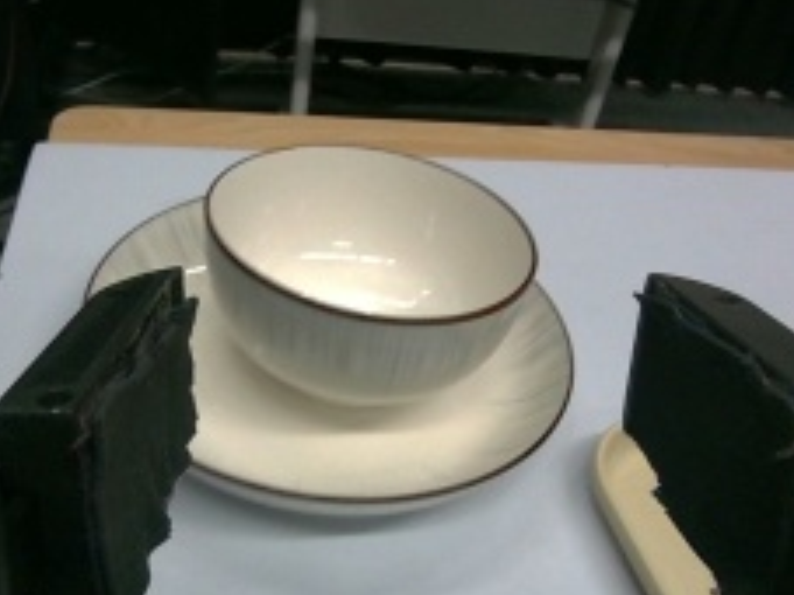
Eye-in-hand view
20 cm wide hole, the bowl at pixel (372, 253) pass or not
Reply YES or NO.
YES.
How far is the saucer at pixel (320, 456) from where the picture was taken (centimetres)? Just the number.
25.6
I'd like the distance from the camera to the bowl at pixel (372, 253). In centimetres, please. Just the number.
31.7
